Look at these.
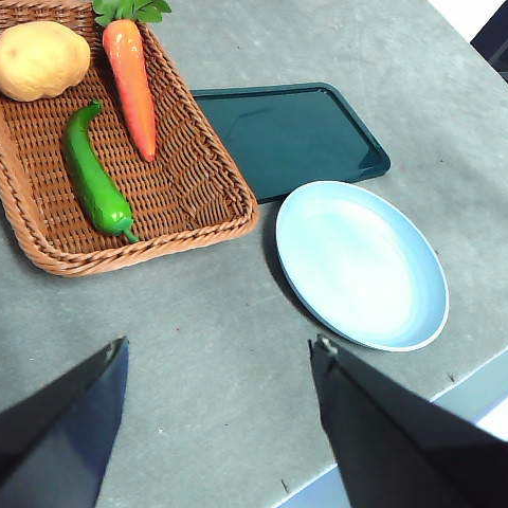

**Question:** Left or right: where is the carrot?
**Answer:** left

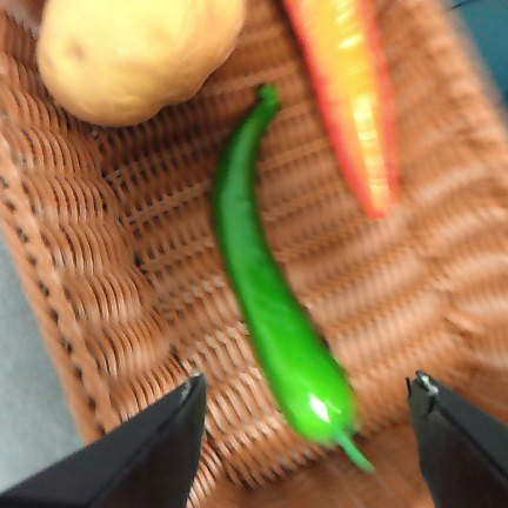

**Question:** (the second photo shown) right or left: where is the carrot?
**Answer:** right

